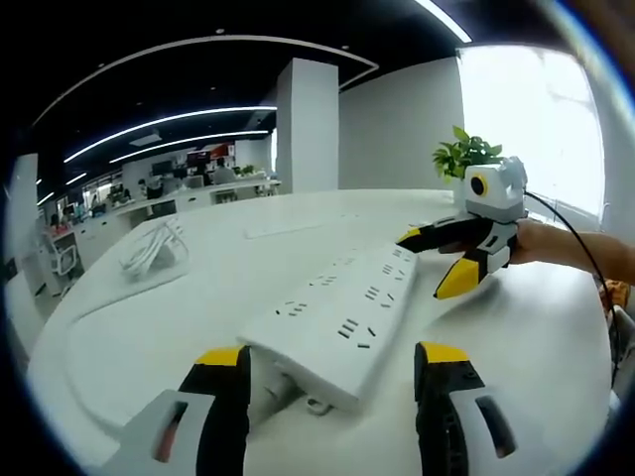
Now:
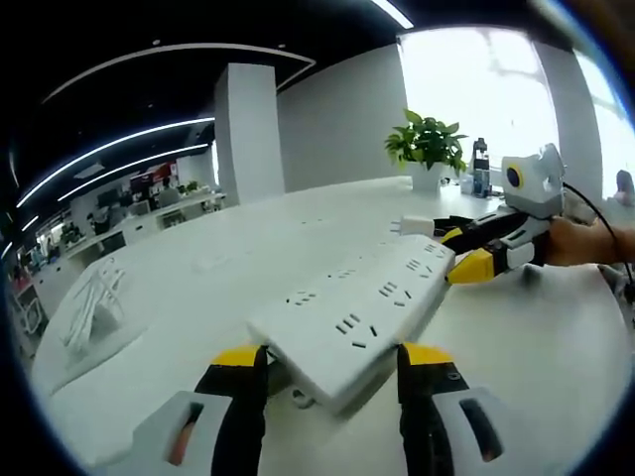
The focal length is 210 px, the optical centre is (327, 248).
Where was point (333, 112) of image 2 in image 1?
[393, 118]
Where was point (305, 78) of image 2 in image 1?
[367, 81]
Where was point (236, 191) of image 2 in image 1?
[291, 180]
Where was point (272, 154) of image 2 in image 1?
[329, 150]
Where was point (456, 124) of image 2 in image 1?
[500, 146]
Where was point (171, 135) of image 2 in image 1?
[232, 118]
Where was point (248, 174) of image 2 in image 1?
[304, 166]
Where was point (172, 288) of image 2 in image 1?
[224, 245]
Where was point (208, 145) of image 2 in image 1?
[268, 132]
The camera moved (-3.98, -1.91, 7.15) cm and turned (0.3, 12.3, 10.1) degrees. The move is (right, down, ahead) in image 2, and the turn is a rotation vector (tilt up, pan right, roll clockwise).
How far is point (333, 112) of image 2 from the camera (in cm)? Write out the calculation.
In image 1: (393, 118)
Lens distortion: too large to triangulate
Depth by eye ~ 253.6 cm
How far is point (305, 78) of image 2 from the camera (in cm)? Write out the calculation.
In image 1: (367, 81)
Lens distortion: too large to triangulate
Depth by eye ~ 258.2 cm
